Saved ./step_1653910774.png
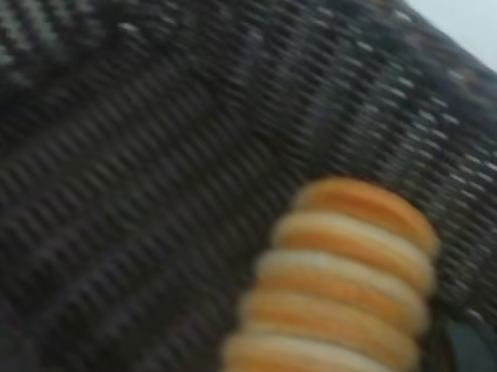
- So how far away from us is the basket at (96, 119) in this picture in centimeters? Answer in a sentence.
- In camera coordinates, the basket at (96, 119) has a depth of 34.6 cm.
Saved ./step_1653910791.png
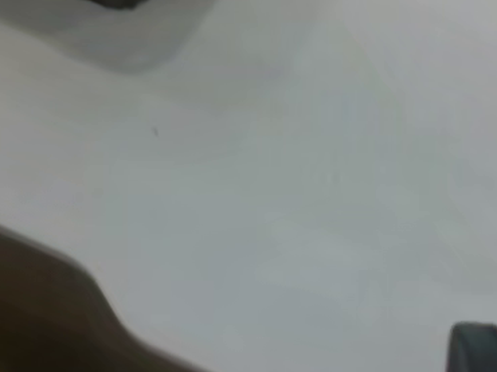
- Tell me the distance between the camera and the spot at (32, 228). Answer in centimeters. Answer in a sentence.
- From the viewpoint of this photo, the spot at (32, 228) is 43.7 cm away.
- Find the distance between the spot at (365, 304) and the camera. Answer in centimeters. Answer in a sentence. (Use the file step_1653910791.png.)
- Looking through the camera, the spot at (365, 304) is about 42.8 cm away.
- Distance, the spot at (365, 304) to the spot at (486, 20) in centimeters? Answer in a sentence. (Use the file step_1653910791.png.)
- The spot at (365, 304) and the spot at (486, 20) are 19.6 cm apart.
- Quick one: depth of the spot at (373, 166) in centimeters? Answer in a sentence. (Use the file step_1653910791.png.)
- Along the camera's viewing axis, the spot at (373, 166) is 45.9 cm out.
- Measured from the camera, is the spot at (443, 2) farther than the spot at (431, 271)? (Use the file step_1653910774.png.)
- yes
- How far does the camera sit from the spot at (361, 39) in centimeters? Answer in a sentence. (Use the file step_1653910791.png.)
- The spot at (361, 39) has a depth from the camera of 49.0 cm.
